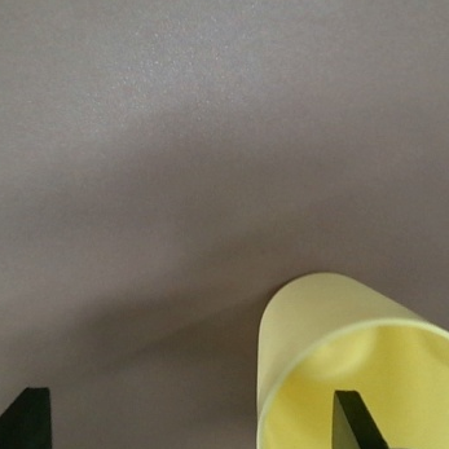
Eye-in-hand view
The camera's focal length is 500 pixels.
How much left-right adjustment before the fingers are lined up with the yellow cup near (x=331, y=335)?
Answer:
4.3 centimeters right
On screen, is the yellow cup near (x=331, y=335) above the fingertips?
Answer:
yes
